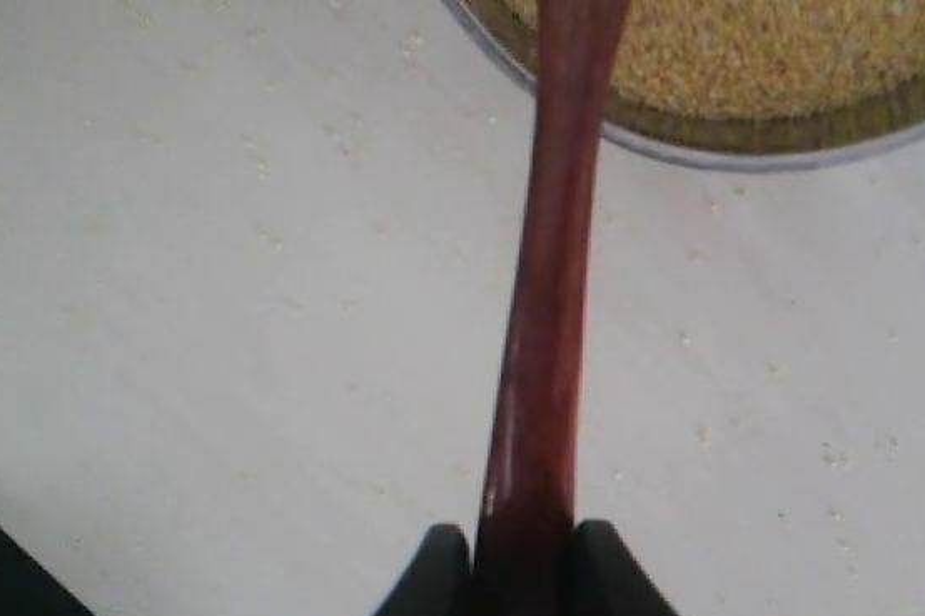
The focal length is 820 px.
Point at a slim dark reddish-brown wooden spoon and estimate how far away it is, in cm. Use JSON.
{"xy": [530, 484], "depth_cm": 10.8}
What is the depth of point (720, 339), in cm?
22.7
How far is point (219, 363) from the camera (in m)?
0.253
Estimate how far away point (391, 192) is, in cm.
22.6
